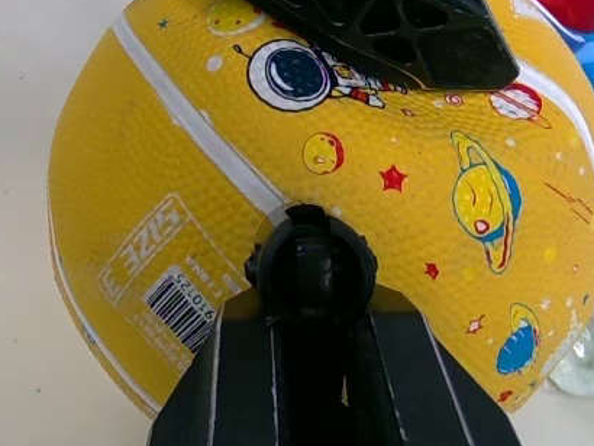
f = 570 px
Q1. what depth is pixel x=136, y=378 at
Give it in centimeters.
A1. I'd estimate 11.7cm.

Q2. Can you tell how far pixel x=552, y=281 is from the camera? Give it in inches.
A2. Around 4.8in.

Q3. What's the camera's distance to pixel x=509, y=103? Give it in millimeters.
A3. Estimated at 122mm.

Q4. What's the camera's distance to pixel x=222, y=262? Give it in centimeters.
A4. 10.3cm or so.

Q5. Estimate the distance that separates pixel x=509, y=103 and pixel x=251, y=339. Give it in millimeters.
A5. Looks like 79mm.

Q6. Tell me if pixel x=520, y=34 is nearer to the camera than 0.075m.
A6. nope

